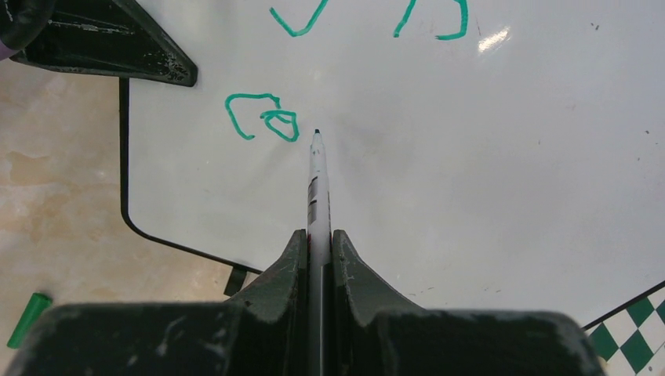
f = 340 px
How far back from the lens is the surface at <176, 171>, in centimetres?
The camera is 23.7 cm from the surface at <176, 171>.
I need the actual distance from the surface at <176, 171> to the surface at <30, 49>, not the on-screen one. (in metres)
It's about 0.099 m.
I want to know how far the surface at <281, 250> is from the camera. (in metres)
The surface at <281, 250> sits about 0.280 m away.
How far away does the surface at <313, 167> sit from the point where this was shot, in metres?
It's roughly 0.168 m from the lens.
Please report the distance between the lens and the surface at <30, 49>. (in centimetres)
It's roughly 17.0 cm from the lens.
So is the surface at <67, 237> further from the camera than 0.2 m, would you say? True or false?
True.
